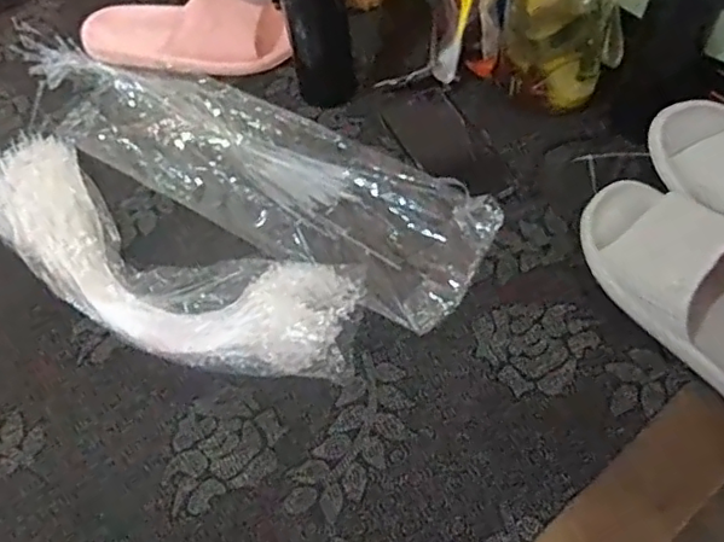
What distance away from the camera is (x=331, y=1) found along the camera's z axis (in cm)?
66.6

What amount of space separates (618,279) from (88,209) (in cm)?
50.4

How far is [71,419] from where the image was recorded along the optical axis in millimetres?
596

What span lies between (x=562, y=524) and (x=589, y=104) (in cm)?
44.8

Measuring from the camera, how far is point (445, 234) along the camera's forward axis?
0.649 metres

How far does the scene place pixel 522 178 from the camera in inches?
26.90

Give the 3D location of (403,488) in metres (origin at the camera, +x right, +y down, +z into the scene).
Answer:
(0.033, 0.169, 0.537)

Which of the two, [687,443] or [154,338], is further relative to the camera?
[154,338]

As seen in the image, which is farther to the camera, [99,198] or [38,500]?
[99,198]

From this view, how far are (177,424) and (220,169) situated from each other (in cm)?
26.9

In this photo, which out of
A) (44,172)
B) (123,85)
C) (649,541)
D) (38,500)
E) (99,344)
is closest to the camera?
(649,541)

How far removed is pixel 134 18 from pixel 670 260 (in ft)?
2.254

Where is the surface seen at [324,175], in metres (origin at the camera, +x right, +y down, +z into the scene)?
(-0.037, -0.098, 0.699)

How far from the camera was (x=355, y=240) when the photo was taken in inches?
26.12

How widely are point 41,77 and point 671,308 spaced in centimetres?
72.7

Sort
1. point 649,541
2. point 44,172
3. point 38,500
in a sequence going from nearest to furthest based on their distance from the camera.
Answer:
point 649,541, point 38,500, point 44,172

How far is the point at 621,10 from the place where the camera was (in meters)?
0.677

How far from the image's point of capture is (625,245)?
57.7 centimetres

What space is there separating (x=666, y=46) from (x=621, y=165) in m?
0.134

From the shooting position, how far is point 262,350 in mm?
576

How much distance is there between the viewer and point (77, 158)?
73.6 centimetres

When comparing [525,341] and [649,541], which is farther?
[525,341]

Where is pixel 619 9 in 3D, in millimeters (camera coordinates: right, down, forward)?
(264, -269, 677)
